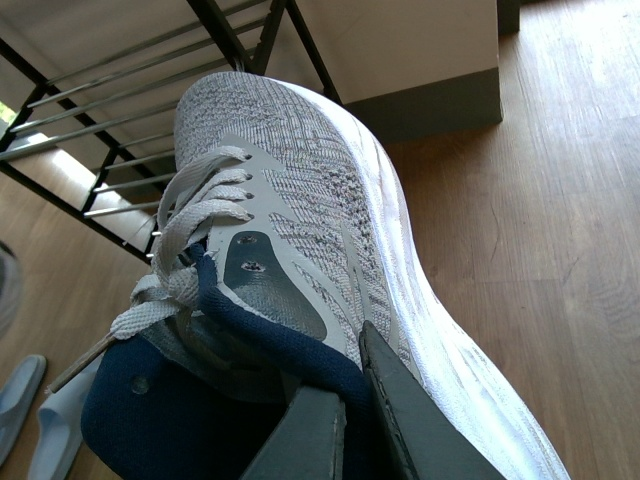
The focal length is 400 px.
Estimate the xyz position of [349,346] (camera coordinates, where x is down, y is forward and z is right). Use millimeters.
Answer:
(21, 84, 6)

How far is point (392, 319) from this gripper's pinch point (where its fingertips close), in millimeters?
25

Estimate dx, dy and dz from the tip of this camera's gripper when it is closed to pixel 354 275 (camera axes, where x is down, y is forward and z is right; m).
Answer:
(-0.013, 0.017, 0.002)

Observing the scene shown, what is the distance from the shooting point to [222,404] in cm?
11.6

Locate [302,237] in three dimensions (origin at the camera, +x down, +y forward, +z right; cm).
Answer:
(-0.2, 11.7, -0.5)

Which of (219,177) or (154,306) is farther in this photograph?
(219,177)

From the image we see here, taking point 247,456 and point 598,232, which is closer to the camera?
point 247,456

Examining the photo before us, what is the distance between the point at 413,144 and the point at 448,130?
8.1 centimetres

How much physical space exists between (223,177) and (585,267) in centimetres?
58.1

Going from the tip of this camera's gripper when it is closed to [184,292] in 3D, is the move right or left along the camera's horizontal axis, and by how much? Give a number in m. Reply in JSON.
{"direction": "left", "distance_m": 0.045}

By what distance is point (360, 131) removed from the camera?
17.8 cm

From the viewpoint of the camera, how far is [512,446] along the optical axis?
0.123 meters

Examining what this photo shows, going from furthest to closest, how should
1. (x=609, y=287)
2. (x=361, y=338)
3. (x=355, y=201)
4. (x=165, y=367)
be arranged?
1. (x=609, y=287)
2. (x=355, y=201)
3. (x=165, y=367)
4. (x=361, y=338)

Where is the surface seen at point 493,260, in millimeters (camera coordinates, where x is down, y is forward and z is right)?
(24, 605, 264)

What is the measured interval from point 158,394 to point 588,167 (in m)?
0.709

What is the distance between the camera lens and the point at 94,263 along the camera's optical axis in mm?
986

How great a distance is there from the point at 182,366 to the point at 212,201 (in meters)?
0.050

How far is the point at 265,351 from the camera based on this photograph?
78 mm

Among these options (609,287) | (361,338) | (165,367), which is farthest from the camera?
(609,287)

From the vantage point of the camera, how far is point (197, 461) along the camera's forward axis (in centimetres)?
11.2

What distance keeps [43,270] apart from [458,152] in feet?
3.499

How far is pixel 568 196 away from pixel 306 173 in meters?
0.606

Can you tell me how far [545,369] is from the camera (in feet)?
1.681

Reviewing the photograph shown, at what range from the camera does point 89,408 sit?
0.106 m

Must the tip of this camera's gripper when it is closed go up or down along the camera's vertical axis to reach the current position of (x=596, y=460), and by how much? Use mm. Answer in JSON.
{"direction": "down", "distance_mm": 223}

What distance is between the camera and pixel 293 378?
0.079 meters

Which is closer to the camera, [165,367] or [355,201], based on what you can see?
[165,367]
